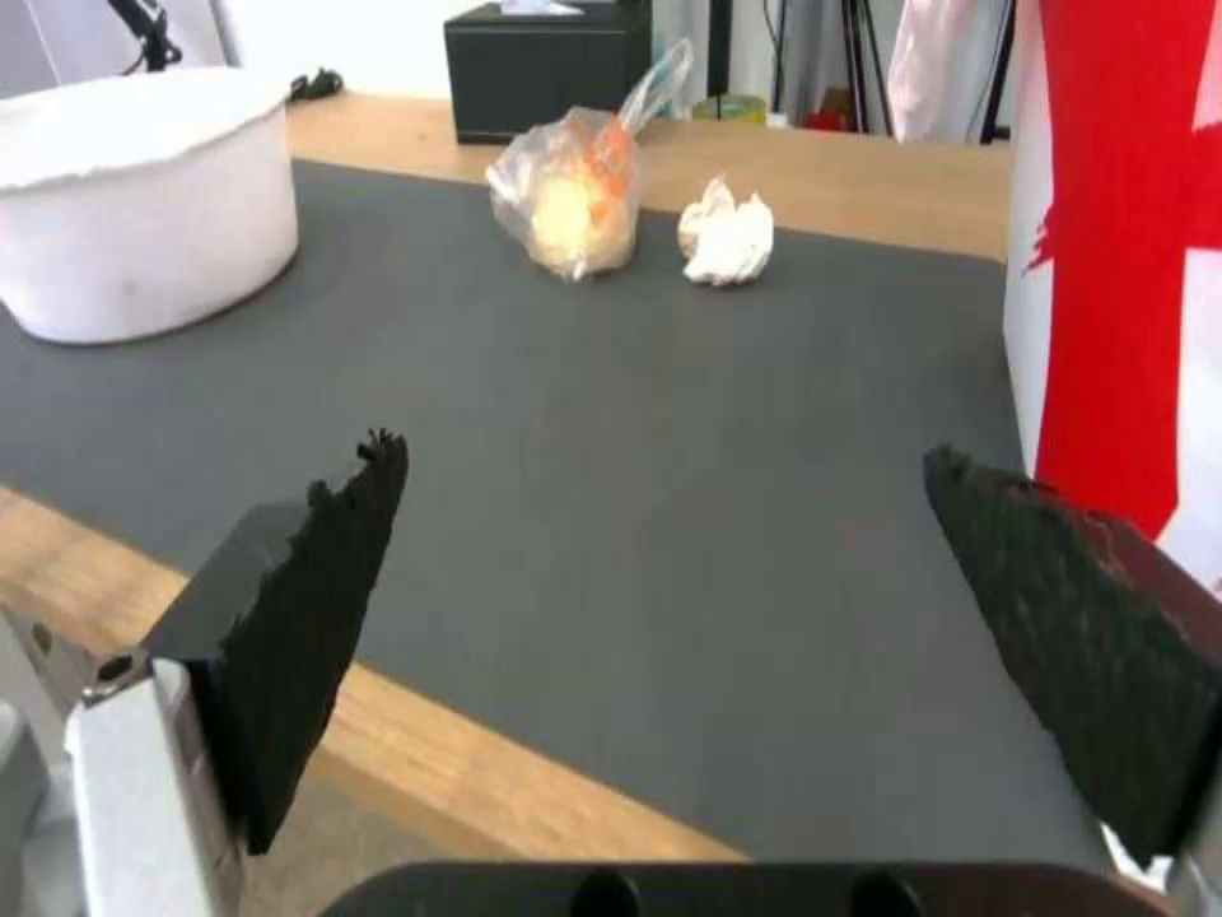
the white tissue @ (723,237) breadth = 66mm
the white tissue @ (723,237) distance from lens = 427mm
